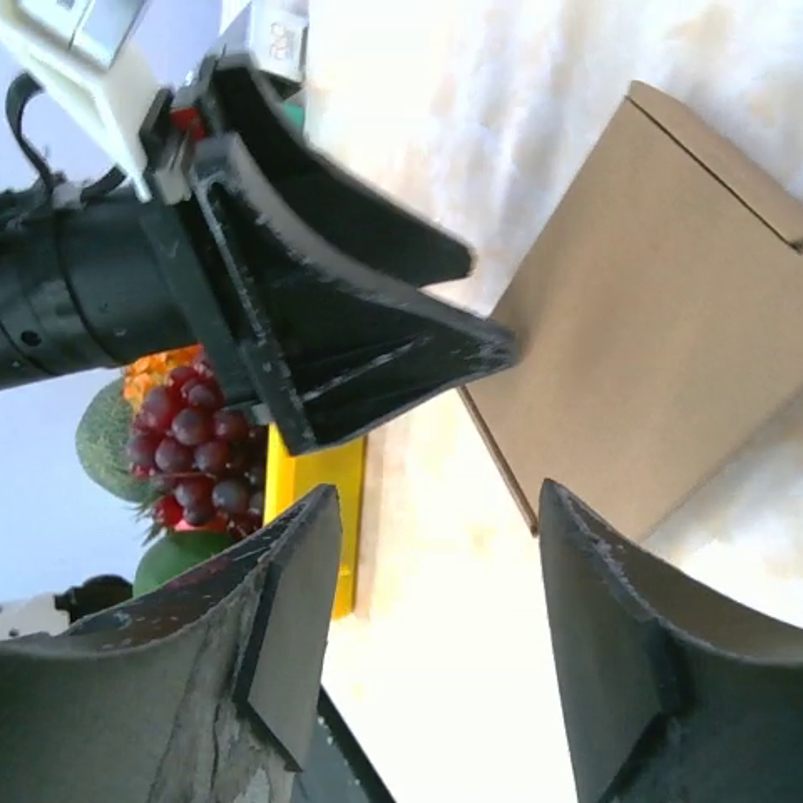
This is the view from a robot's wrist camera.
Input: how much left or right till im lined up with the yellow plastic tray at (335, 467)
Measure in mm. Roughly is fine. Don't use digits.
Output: Left sixty-six millimetres.
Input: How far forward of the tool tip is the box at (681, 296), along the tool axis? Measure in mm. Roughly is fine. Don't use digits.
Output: Sixty-five millimetres.
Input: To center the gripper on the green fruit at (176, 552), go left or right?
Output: Left.
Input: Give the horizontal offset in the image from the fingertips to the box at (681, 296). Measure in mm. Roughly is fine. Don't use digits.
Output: Right sixty-nine millimetres.
